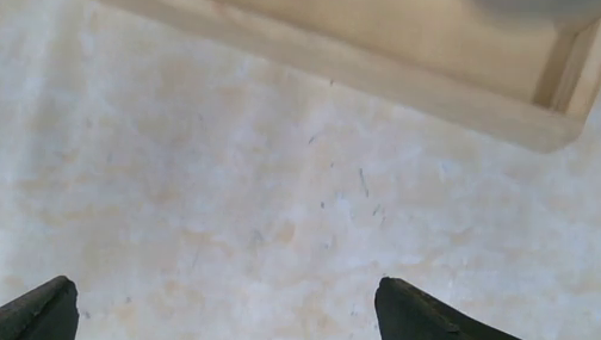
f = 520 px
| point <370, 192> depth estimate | 439 mm. |
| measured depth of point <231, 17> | 413 mm. |
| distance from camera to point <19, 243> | 451 mm. |
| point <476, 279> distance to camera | 425 mm. |
